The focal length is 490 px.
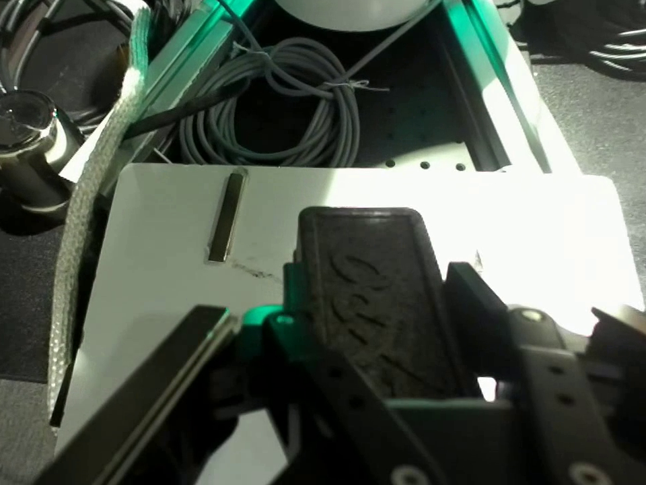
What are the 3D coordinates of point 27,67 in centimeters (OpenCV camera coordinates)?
(-26.2, -15.5, 42.4)

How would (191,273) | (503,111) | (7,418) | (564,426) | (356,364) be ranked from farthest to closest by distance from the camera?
(7,418), (503,111), (191,273), (356,364), (564,426)

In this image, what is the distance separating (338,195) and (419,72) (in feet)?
0.524

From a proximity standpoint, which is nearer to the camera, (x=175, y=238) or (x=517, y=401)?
(x=517, y=401)

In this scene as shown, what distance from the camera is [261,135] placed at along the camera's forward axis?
1.218 ft

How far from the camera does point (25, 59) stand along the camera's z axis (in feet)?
1.384

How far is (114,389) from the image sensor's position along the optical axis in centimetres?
25.1

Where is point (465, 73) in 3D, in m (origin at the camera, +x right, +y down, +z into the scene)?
(0.103, -0.123, 0.366)

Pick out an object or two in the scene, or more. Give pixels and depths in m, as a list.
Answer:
- dark strip (226, 218): 0.291 m
- duster (375, 304): 0.160 m
- white tabletop (161, 215): 0.293 m

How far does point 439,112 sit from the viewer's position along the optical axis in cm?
38.4

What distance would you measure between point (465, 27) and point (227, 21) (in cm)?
18.1

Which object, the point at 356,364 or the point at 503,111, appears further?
the point at 503,111

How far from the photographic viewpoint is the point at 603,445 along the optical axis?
78 mm

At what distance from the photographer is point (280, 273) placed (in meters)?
0.277

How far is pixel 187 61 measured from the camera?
36.5cm

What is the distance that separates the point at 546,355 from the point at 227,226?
0.213 m

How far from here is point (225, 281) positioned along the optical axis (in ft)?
0.904

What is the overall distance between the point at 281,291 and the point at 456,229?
0.349ft
